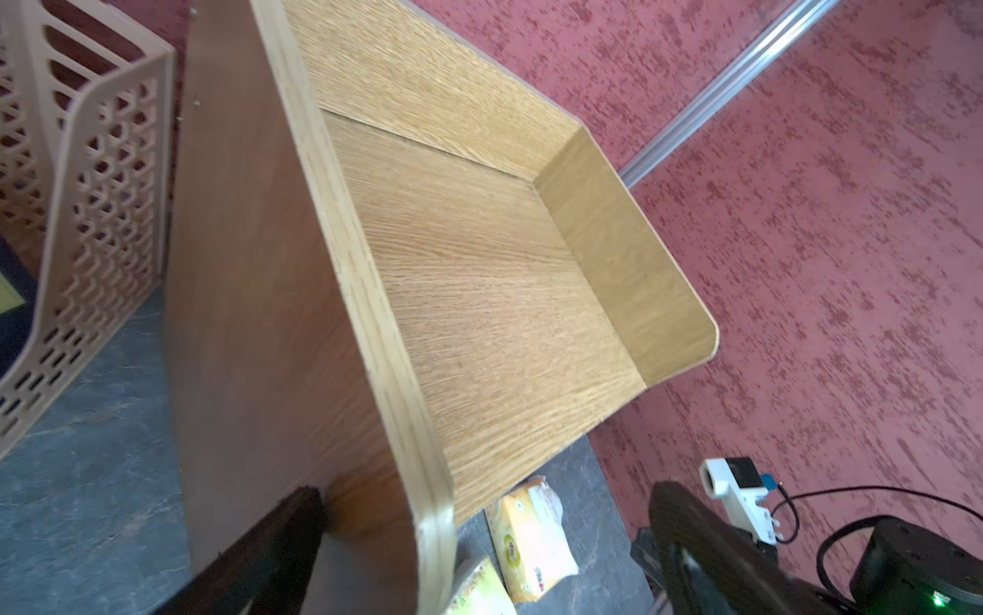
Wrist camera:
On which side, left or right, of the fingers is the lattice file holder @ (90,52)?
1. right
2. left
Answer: 2.
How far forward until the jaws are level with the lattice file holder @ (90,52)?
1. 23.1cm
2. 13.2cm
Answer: 1.
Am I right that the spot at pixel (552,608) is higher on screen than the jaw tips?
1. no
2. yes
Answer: 1.
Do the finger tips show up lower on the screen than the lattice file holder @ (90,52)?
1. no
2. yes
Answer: 2.
